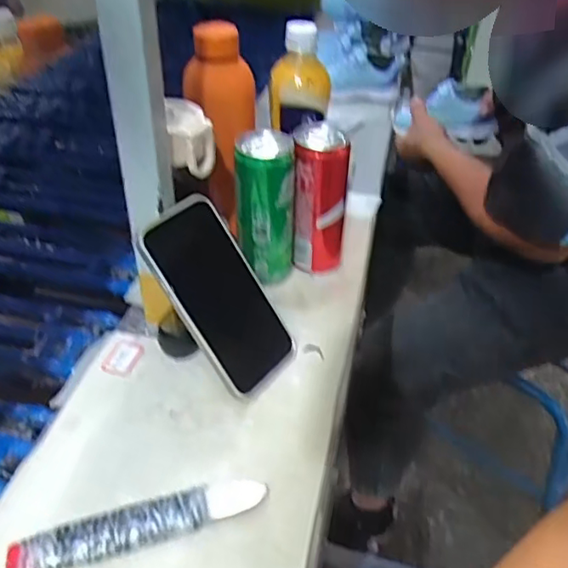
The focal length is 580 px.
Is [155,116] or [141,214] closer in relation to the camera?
[155,116]

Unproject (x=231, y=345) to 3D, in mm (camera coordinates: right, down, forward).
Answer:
(-43, 51, 484)

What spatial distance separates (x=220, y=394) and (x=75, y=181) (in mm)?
540

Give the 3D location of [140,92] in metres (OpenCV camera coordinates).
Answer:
(-0.102, -0.136, 0.415)

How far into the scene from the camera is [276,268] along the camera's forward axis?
587 millimetres

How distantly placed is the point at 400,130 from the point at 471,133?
0.374ft

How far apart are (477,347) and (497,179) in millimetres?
246

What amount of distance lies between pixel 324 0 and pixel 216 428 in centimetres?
103.2

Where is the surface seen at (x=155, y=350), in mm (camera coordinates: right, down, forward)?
(-116, 60, 524)

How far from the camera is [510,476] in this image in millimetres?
1273

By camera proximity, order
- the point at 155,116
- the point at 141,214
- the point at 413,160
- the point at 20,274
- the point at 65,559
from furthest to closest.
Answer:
the point at 413,160 > the point at 20,274 > the point at 141,214 > the point at 155,116 > the point at 65,559

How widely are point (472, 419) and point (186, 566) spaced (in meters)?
1.196

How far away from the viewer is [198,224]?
19.07 inches

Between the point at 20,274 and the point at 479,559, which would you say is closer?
the point at 20,274

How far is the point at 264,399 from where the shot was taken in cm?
48.0

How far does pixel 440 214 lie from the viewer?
3.702ft

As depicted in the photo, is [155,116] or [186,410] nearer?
[155,116]

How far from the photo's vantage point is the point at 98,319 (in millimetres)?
660

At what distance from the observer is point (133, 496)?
1.373ft

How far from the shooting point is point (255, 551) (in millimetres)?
387

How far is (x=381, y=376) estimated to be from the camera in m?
0.837

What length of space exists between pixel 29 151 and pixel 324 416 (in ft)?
2.382

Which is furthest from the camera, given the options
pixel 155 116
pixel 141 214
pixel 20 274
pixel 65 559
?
pixel 20 274
